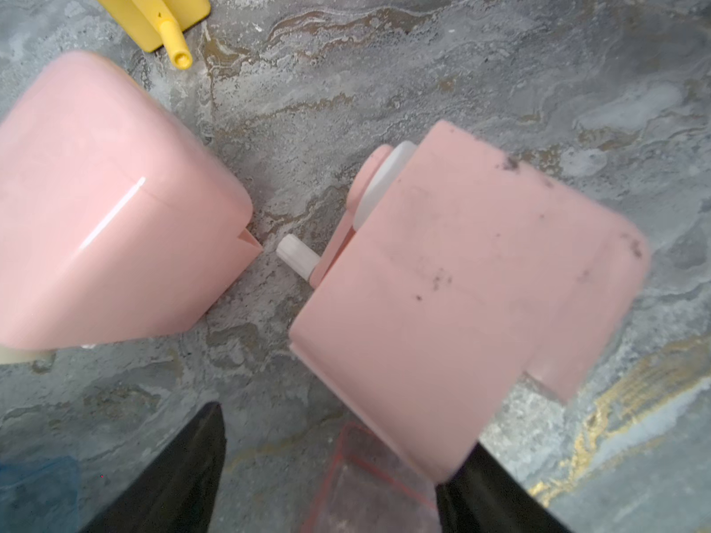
[request] Depth reading at pixel 39,332 (centimetres)? Digits only.
[reply] 6.6
[request] Less than 30 centimetres from the camera: is that where pixel 478,75 is? Return a boolean.
[reply] true
[request] How far is pixel 303,433 from where the picture was taken (centimetres)? Digits only.
[reply] 12.6
[request] What depth does the camera see pixel 262,216 at (centimetres)? Digits only.
[reply] 13.9
